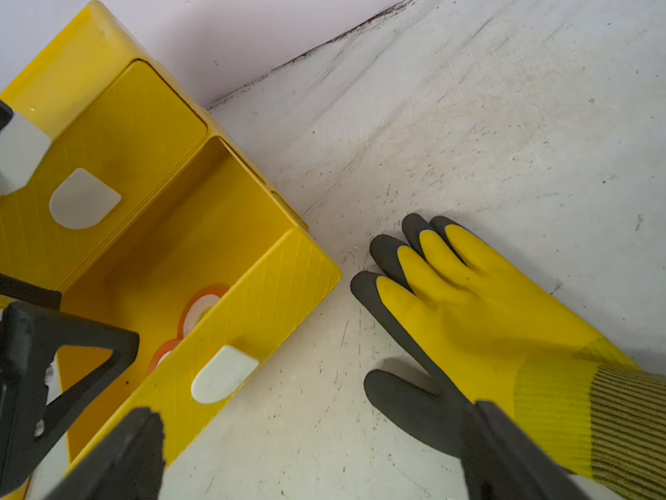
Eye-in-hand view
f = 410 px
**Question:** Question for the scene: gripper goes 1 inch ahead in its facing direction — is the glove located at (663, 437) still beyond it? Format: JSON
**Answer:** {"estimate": true}

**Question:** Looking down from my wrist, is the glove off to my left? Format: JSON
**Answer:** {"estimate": false}

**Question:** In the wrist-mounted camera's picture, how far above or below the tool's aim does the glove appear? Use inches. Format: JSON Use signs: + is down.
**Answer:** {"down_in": 3.4}

